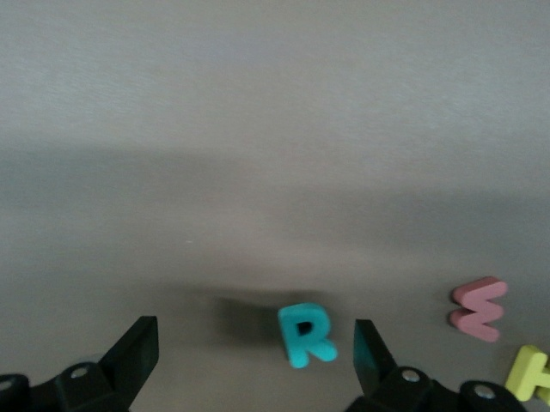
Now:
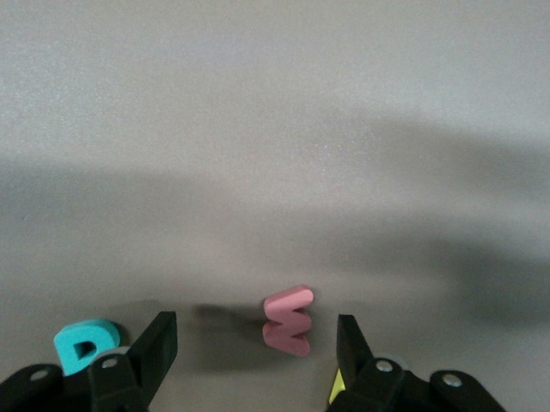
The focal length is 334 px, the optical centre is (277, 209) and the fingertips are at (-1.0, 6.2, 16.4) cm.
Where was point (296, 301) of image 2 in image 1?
[490, 292]
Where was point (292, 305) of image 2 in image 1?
[486, 296]
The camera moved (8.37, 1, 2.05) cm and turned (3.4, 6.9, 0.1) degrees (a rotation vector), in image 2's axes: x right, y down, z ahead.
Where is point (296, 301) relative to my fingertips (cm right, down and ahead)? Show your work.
Same point in image 1: (490, 292)
Lens distortion: small
With the camera's turn undone = (490, 292) rotated by (-3.4, -6.9, -0.1) degrees = (440, 307)
Parallax in x = 440 − 296 = 144 px
Pixels from centre = 440 − 277 = 163 px
Depth = (focal length × move right − pixels from centre × move ahead) / parallax = (334 × 8.37 − 163 × 2.05) / 144 = (2795.58 − 334.15) / 144 = 2461.43 / 144 = 17.1 cm
Right of the camera = (x − centre x) × depth / focal length = (296 − 277) × 17.1 / 334 = 1.0 cm
Down from the camera = (y − centre y) × depth / focal length = (301 − 209) × 17.1 / 334 = 4.7 cm
From the fingertips = (right, down, depth) − fingertips = (1.0, 4.7, 17.1) − (-1.0, 6.2, 16.4) = (2.0, -1.5, 0.7) cm
If I closed now, would that point be between the fingertips? maybe
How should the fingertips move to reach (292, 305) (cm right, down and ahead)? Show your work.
Same point in image 1: (486, 296)
Lens distortion: small
With the camera's turn undone = (486, 296) rotated by (-3.4, -6.9, -0.1) degrees = (437, 311)
Parallax in x = 437 − 292 = 145 px
Pixels from centre = 437 − 277 = 160 px
Depth = (focal length × move right − pixels from centre × move ahead) / parallax = (334 × 8.37 − 160 × 2.05) / 145 = (2795.58 − 328) / 145 = 2467.58 / 145 = 17.0 cm
Right of the camera = (x − centre x) × depth / focal length = (292 − 277) × 17.0 / 334 = 0.8 cm
Down from the camera = (y − centre y) × depth / focal length = (305 − 209) × 17.0 / 334 = 4.9 cm
From the fingertips = (right, down, depth) − fingertips = (0.8, 4.9, 17.0) − (-1.0, 6.2, 16.4) = (1.8, -1.3, 0.6) cm
If I closed now, would that point be between the fingertips? maybe
